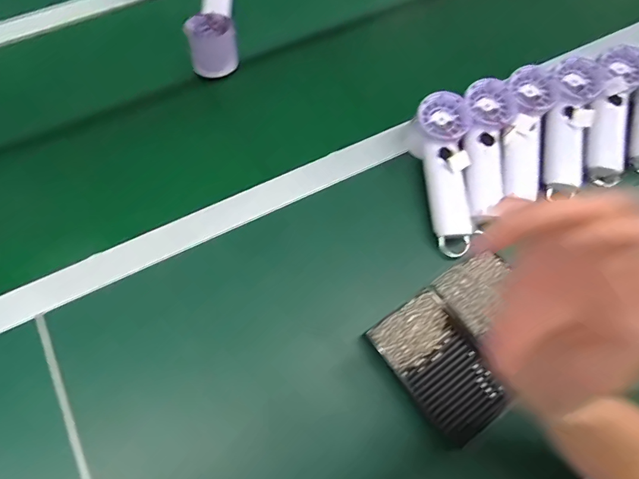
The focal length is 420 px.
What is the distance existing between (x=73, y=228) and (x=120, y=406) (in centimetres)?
31.8

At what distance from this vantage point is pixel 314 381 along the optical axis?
0.773 metres

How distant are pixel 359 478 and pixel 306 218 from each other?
0.461m

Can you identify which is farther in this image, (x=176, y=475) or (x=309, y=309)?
(x=309, y=309)

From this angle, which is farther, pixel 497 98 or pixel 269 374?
pixel 269 374

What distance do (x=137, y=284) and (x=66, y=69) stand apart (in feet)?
1.239

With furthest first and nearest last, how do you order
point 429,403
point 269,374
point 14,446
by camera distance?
point 269,374 > point 14,446 > point 429,403

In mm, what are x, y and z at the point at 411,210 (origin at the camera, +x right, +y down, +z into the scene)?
(144, -46, 674)

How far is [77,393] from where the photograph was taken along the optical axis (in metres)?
0.618

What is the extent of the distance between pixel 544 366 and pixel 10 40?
2.619ft

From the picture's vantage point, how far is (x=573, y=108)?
1.844 ft

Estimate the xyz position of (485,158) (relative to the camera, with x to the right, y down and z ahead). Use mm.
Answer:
(202, -99, 531)

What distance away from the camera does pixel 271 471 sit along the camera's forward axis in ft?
2.346

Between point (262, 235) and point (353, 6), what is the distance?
111.3cm

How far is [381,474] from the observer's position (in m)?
0.726

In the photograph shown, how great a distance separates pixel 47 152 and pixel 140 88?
0.627 feet

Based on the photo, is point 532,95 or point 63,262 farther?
point 63,262

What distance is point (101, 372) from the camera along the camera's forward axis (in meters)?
0.656

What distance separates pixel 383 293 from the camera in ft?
2.455

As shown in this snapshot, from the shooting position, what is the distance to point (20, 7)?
3.260ft

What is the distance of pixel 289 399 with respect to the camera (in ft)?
2.504

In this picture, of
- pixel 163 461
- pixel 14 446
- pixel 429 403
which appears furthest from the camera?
pixel 163 461

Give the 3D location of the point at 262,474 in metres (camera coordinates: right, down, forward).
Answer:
(-0.099, 0.403, 0.708)
